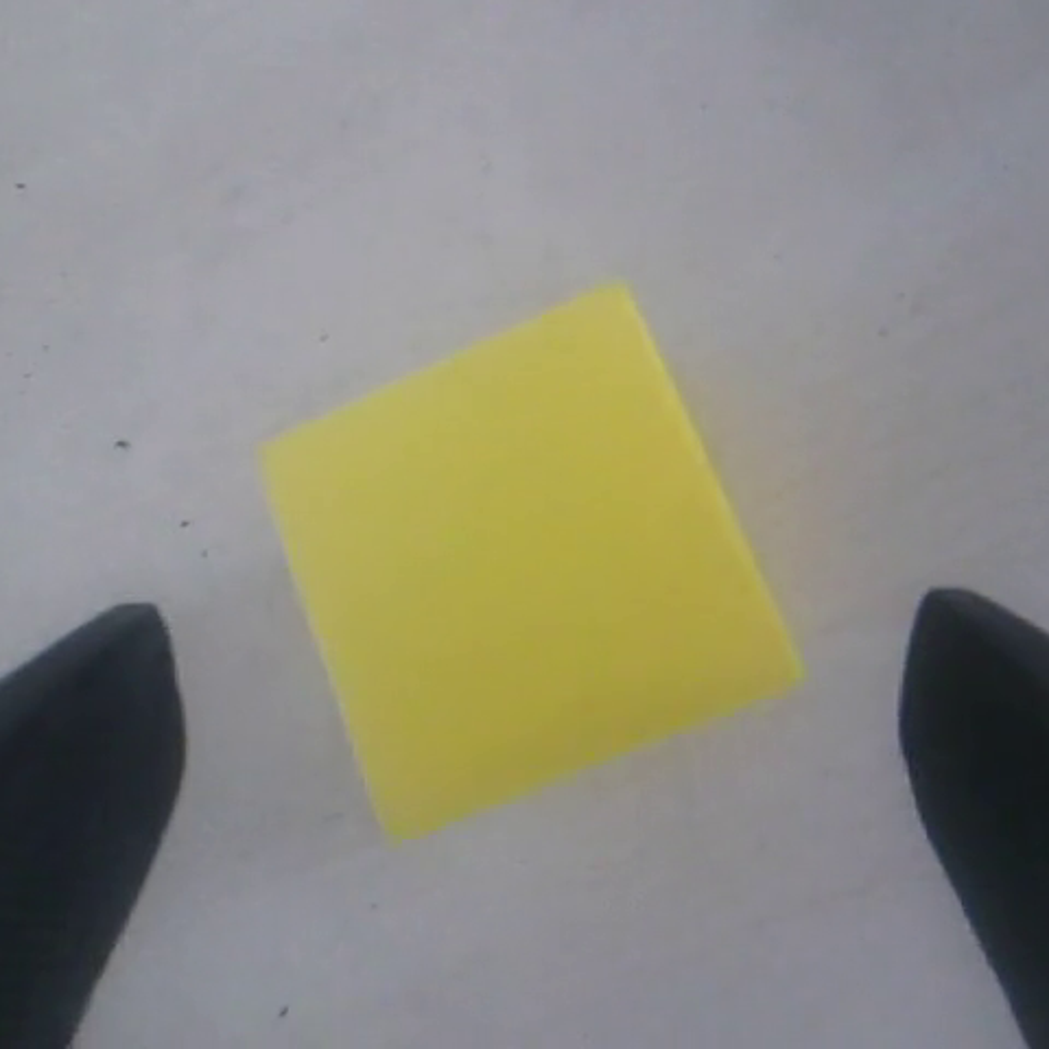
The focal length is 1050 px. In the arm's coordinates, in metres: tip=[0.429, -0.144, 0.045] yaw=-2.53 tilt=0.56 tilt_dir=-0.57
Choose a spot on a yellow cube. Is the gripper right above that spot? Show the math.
Yellow cube: at (534, 595)
Where the gripper would land: (551, 713)
Gap right in the image: about -0.003 m
Gap up in the image: about 0.015 m
Image right, in the arm's axes = (cos(yaw), sin(yaw)) = (cos(-2.53), sin(-2.53)) = (-0.819, -0.574)
Image up, in the arm's axes = (-sin(yaw), cos(yaw)) = (0.574, -0.819)
Move = gap right * image right + gap up * image up = -0.003 * (-0.819, -0.574) + 0.015 * (0.574, -0.819) = (0.011, -0.011) m
Target = tip + move = (0.429, -0.144) + (0.011, -0.011) = (0.440, -0.155) m
Length of the move = sqrt(0.011^2 + (-0.011)^2) = 0.016 m
Lined up (within 0.02 m)? 0.016 < 0.02, so yes
